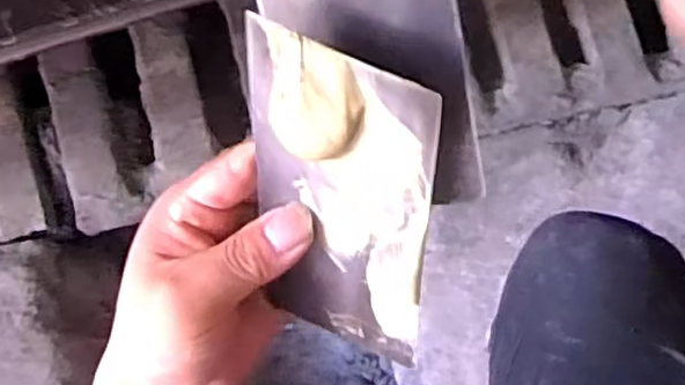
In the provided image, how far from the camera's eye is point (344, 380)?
1.082 meters

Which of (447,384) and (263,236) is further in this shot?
(447,384)

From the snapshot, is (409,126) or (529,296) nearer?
(409,126)

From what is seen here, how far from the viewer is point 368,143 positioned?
0.258m

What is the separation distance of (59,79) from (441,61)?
2.502 ft

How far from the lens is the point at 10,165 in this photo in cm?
91.7

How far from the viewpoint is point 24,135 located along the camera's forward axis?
91.9cm

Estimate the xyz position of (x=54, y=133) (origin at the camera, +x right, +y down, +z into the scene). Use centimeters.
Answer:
(-35.2, -7.2, 92.5)

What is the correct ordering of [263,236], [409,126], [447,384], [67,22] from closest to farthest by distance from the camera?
[409,126] < [263,236] < [67,22] < [447,384]

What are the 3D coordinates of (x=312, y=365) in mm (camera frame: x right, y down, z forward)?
(-42, 247, 1078)

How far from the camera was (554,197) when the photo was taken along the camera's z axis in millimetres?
918

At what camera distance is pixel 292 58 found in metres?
0.254

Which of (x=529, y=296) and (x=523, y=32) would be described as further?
(x=523, y=32)

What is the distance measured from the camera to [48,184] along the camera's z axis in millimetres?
926

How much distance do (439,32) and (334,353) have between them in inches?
34.03

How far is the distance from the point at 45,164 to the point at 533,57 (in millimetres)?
627

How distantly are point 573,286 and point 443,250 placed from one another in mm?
328

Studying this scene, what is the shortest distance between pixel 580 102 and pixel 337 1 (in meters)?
0.759

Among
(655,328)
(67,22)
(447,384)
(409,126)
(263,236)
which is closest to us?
(409,126)

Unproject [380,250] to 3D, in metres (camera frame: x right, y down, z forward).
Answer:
(0.014, 0.022, 0.282)

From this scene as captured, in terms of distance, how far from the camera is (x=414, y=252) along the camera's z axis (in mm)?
271

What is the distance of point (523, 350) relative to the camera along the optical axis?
1.973 ft
